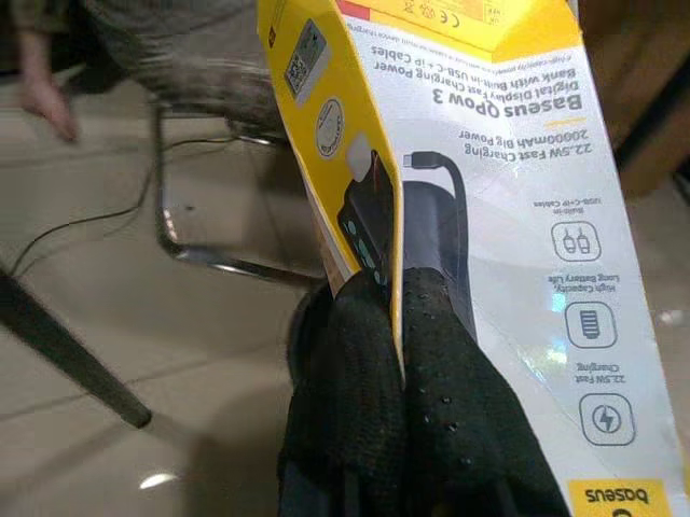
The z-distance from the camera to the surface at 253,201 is 91.0 centimeters.
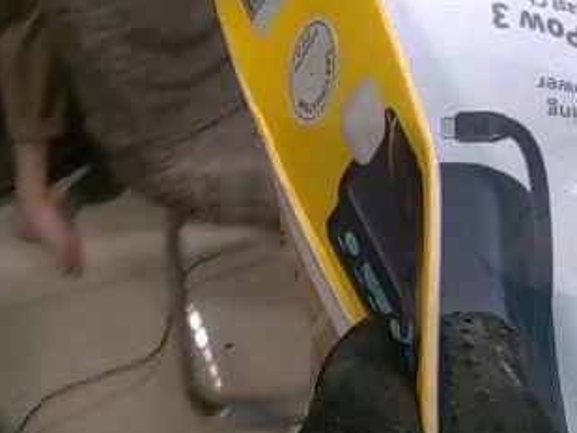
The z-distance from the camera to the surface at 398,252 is 9.3 centimeters.
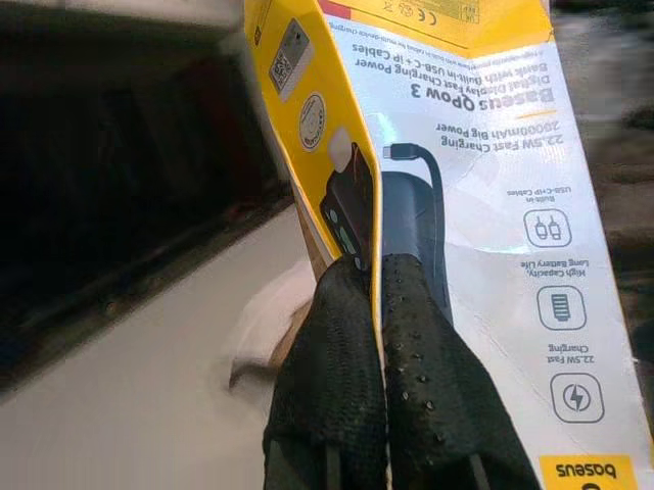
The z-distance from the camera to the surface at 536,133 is 12.7 centimeters.
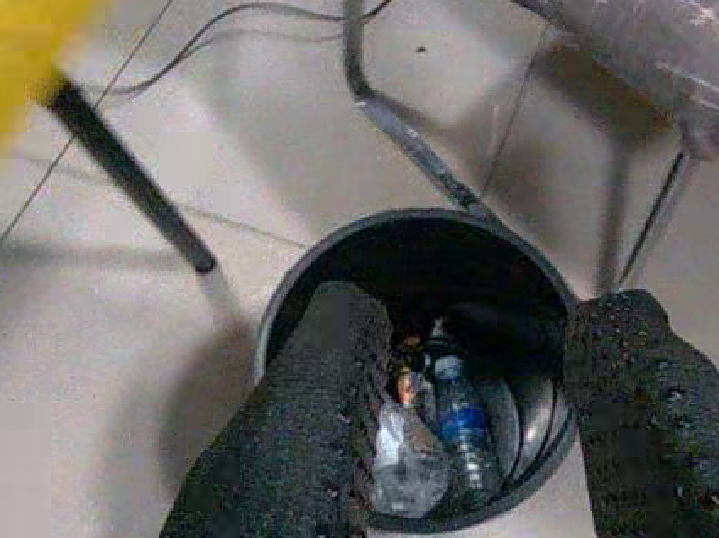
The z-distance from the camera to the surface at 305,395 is 7.2 centimeters.
